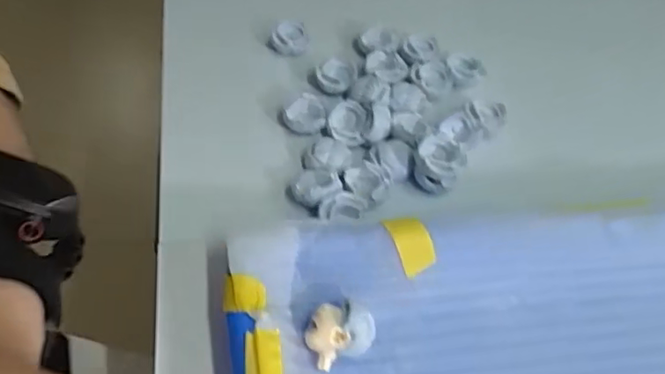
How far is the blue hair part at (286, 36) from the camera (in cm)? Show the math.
Edge pixels: (265, 40), (307, 40)
Physical span ≈ 2.6 cm
Span in pixels = 307 - 265 = 42 px
Focal length ≈ 590 px
Depth = focal length × physical span / span in pixels = 590 × 2.6 / 42 = 36.5 cm
